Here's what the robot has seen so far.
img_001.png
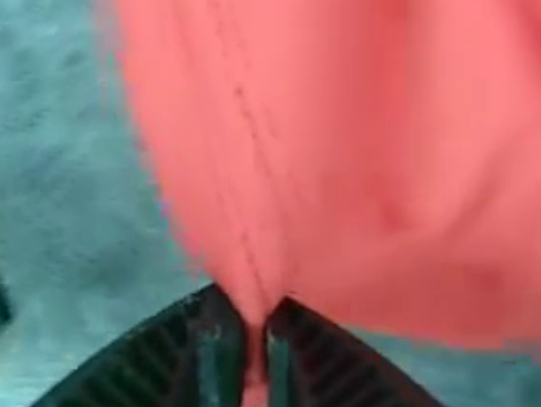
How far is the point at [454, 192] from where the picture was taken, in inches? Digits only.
5.8
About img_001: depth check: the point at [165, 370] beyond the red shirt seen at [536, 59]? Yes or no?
no
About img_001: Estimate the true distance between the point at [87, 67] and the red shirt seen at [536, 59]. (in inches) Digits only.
3.2
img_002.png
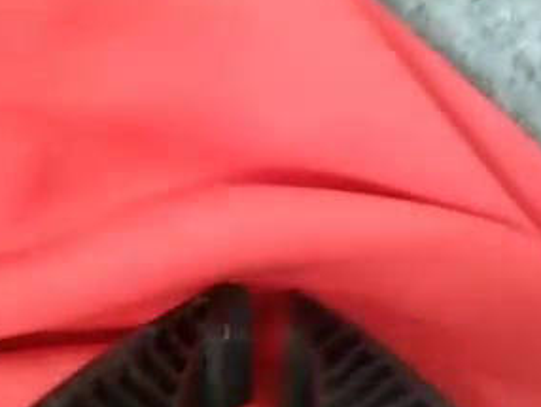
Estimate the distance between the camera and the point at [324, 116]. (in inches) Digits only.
5.0
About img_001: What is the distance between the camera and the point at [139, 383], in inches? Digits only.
4.2
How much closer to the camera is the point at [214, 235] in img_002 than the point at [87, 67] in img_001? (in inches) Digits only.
1.3
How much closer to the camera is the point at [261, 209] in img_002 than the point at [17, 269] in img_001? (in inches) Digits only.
2.2
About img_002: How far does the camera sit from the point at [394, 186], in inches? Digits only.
5.1
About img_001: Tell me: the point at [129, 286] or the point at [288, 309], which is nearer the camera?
point at [288, 309]
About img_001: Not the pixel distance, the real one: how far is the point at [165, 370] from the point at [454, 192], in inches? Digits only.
2.4
